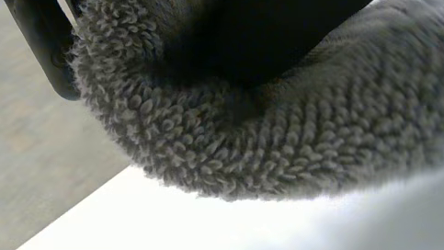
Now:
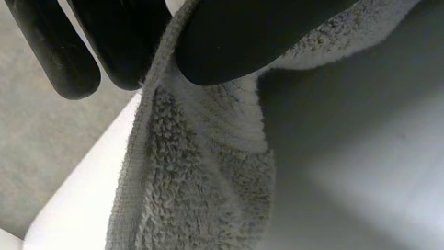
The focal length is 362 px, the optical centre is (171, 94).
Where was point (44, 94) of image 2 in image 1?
[16, 155]
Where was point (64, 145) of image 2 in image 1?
[22, 214]
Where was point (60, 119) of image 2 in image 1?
[25, 185]
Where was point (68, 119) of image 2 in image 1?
[34, 188]
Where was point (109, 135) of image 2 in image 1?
[73, 217]
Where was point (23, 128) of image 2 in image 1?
out of view
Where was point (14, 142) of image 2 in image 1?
out of view
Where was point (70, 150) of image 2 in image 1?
[27, 220]
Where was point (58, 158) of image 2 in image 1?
[12, 226]
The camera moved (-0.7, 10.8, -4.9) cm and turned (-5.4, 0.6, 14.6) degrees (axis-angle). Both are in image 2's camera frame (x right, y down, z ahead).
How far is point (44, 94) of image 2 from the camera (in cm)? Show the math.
In image 1: (16, 155)
Lens distortion: small
With the camera's turn undone = (16, 155) rotated by (5.4, -0.6, -14.6) degrees = (30, 158)
Disparity in y = 158 - 94 = 64 px
Pixels from centre = 158 - 94 = 64 px
Depth = (focal length * move down - pixels from centre * move ahead) / disparity = (362 * 10.8 - 64 * (-4.9)) / 64 = (3909.6 - (-313.6)) / 64 = 4223.2 / 64 = 66.0 cm
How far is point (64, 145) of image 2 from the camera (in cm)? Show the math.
In image 1: (22, 214)
Lens distortion: small
With the camera's turn undone = (22, 214) rotated by (5.4, -0.6, -14.6) degrees = (52, 211)
Disparity in y = 211 - 145 = 66 px
Pixels from centre = 211 - 94 = 117 px
Depth = (focal length * move down - pixels from centre * move ahead) / disparity = (362 * 10.8 - 117 * (-4.9)) / 66 = (3909.6 - (-573.3)) / 66 = 4482.9 / 66 = 67.9 cm
